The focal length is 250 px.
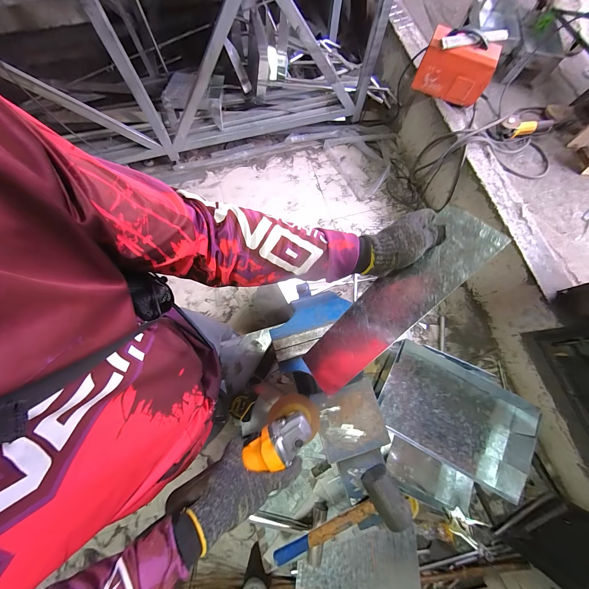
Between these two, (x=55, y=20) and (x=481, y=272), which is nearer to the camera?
(x=481, y=272)

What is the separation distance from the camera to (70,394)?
206 mm

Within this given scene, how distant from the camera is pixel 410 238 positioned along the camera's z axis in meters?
0.356

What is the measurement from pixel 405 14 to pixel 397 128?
0.548m

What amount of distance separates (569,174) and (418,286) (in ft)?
5.187

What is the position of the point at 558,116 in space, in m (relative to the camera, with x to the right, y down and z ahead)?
(1.325, -0.894, 1.275)

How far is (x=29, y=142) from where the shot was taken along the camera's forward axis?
158 mm

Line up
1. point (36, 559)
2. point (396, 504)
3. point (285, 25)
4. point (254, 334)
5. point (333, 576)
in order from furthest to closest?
point (285, 25) > point (333, 576) > point (254, 334) > point (396, 504) > point (36, 559)

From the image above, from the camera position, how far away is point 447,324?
1345 mm

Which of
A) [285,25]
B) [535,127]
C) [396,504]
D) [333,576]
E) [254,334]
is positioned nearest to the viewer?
[396,504]

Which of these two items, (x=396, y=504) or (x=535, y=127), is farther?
(x=535, y=127)

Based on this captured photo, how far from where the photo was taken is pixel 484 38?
3.418 feet

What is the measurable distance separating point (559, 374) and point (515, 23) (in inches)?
72.01

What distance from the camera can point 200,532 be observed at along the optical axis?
0.337 meters

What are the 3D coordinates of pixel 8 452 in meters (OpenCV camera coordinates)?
(-0.182, 0.101, 0.162)

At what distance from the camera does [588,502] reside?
1.043m

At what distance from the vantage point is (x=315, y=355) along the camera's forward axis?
71.7 centimetres

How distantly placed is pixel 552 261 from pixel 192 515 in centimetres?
145.6

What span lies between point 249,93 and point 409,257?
166.0 centimetres

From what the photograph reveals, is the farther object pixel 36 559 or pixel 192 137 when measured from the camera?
pixel 192 137

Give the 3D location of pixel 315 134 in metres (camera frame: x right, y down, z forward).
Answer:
(0.139, -1.037, 1.643)

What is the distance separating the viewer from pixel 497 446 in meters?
0.673

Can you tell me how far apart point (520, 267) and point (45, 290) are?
4.762ft
